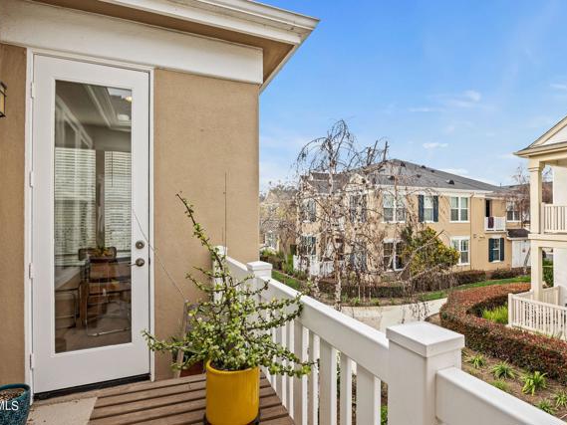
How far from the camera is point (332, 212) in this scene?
160 inches

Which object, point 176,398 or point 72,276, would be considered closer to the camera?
point 176,398

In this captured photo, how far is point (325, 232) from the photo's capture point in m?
4.15

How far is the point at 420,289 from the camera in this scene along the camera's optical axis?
5359mm

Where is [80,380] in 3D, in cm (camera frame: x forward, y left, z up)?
(253, 157, -130)

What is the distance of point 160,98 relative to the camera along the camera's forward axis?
290 centimetres

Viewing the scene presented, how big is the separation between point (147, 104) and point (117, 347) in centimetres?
205

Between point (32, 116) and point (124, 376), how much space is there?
7.05 feet

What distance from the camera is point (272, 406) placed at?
4.51ft

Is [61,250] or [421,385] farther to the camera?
[61,250]

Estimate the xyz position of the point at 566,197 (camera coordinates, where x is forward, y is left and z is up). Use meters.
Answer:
(8.07, -7.36, 0.39)

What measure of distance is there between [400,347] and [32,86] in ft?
10.1

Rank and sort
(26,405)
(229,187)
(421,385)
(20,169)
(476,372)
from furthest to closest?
(476,372)
(229,187)
(20,169)
(26,405)
(421,385)

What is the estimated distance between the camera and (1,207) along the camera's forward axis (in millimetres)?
2409

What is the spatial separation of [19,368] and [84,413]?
2.01 feet

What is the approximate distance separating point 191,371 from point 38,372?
1097 millimetres

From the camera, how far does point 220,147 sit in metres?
3.12

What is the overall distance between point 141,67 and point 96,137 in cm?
72

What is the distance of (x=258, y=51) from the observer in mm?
3228

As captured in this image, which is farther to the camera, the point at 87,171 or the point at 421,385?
the point at 87,171

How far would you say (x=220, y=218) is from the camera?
3081 mm

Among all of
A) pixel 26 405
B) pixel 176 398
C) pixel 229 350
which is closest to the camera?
pixel 229 350

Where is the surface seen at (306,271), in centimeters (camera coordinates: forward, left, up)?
(461, -34, -85)
